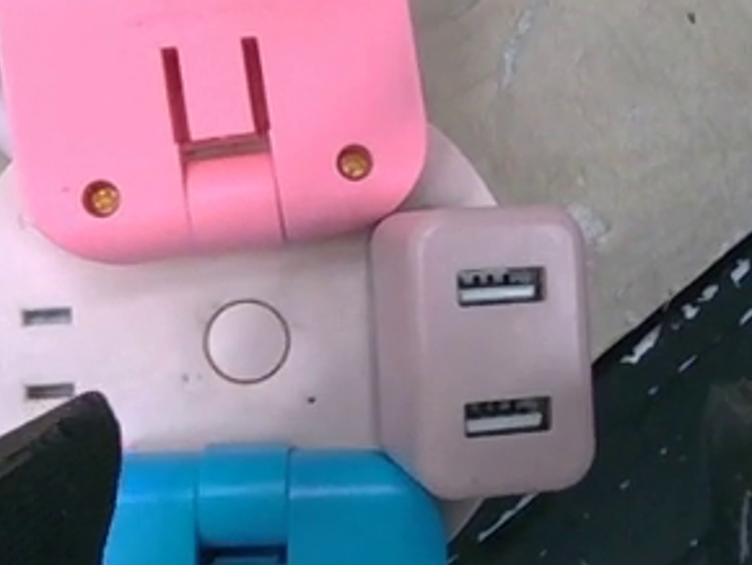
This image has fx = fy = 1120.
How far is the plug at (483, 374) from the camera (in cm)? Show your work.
Actual size ~ 3.9 cm
Endpoints: (475, 210), (489, 492)
Size in pixels = sqrt((489 - 475)**2 + (492 - 210)**2) = 282 px
Depth = focal length * actual size / size in pixels = 1120 * 3.9 / 282 = 15.5 cm
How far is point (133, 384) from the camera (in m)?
0.186
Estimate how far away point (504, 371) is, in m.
0.153
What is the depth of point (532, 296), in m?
0.155
